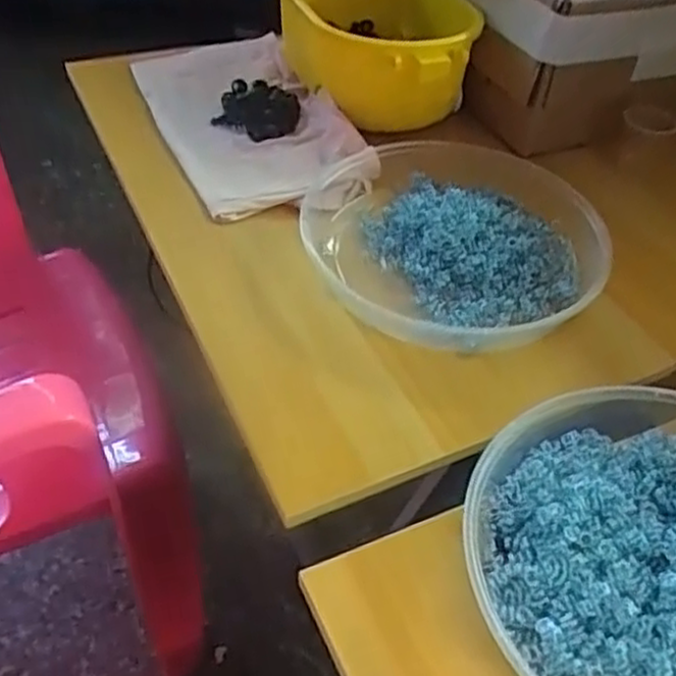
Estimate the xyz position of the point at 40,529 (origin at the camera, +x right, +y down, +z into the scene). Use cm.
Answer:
(-25.0, 16.0, 68.0)

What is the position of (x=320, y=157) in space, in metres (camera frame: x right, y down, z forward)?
(-0.015, -0.160, 0.687)

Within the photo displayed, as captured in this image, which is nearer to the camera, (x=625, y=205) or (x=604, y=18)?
(x=604, y=18)

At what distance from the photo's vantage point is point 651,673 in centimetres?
37.9

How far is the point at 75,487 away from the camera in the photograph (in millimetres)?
677

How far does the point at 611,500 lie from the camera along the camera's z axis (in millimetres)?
439

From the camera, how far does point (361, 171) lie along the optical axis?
64.9cm

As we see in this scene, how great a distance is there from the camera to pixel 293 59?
76.1 cm

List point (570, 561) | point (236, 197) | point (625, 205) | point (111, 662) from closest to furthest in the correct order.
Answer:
point (570, 561)
point (236, 197)
point (625, 205)
point (111, 662)

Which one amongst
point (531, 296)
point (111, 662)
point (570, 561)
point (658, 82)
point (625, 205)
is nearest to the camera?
point (570, 561)

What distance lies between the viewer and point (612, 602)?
39.8 cm

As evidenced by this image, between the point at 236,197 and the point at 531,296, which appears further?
the point at 236,197

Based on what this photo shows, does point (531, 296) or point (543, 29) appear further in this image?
point (543, 29)

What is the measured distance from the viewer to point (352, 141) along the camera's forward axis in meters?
0.685

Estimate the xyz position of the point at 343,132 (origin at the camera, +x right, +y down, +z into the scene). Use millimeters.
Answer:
(5, -185, 695)

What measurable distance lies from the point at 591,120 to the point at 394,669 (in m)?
0.528

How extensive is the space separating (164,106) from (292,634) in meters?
0.601

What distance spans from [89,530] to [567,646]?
70.7 centimetres

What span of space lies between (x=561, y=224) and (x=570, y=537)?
0.293 metres

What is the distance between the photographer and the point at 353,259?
599 millimetres

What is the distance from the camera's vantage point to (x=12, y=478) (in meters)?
0.633

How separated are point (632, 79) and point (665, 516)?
1.415 ft

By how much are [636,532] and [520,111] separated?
0.415 meters
